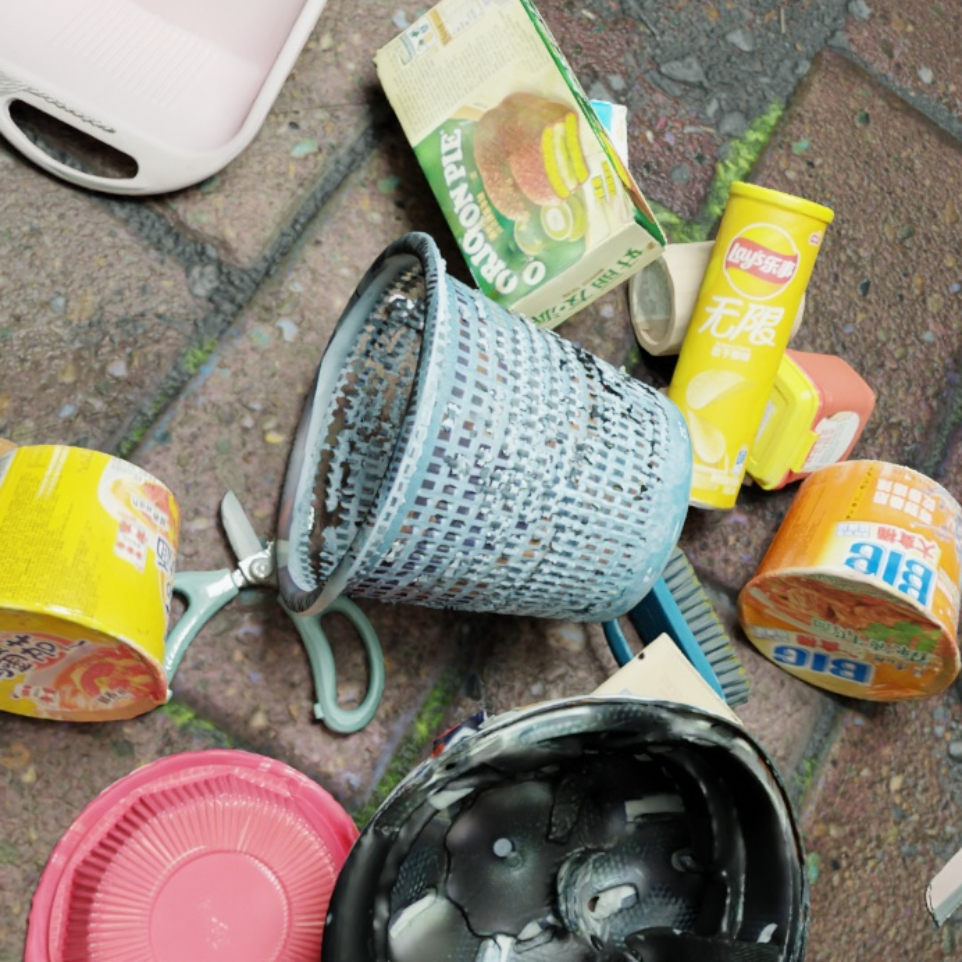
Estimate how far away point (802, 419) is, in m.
0.879
